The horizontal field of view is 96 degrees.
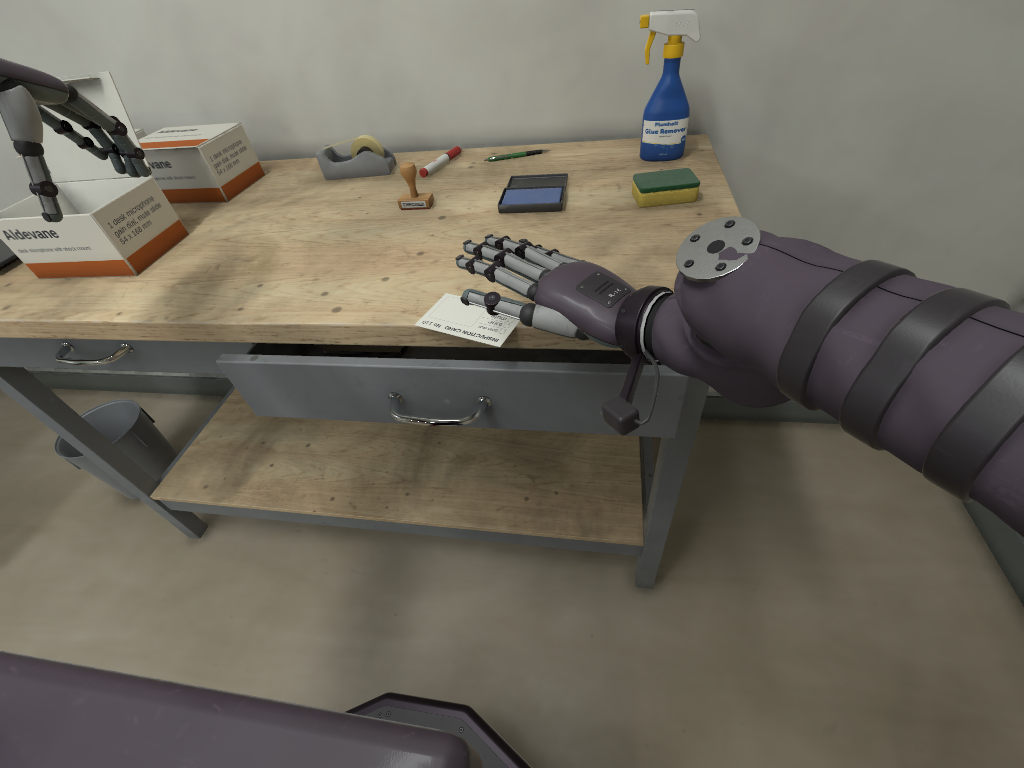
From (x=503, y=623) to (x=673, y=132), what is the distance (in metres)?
1.160

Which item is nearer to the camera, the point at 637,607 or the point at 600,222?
the point at 600,222

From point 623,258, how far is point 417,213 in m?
0.395

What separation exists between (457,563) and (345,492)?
1.211 feet

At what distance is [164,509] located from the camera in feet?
4.306

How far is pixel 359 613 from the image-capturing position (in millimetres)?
1224

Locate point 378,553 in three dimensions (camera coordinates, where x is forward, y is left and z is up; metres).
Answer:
(1.339, 0.389, -0.493)

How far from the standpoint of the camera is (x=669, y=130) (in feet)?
2.736

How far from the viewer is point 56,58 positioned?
1.063 metres

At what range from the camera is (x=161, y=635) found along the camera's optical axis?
4.063 ft

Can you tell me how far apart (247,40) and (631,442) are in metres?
1.272

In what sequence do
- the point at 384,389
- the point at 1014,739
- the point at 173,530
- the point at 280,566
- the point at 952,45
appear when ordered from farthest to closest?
the point at 173,530, the point at 280,566, the point at 1014,739, the point at 952,45, the point at 384,389

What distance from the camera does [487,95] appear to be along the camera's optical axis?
0.982 meters

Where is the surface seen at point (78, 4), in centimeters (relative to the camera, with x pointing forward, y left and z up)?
(97.8, 92.1, 80.7)

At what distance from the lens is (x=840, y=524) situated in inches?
49.49

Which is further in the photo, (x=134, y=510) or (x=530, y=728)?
(x=134, y=510)

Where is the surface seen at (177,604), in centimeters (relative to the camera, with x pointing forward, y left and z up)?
(129.5, 94.1, -62.0)

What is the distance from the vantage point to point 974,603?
1090mm

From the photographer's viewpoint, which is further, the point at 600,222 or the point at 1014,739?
the point at 1014,739

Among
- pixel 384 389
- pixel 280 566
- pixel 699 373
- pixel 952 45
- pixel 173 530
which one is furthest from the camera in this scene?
pixel 173 530

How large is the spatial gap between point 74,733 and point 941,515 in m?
1.734

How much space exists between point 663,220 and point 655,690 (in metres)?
1.001

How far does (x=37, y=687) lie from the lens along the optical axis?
0.321 meters
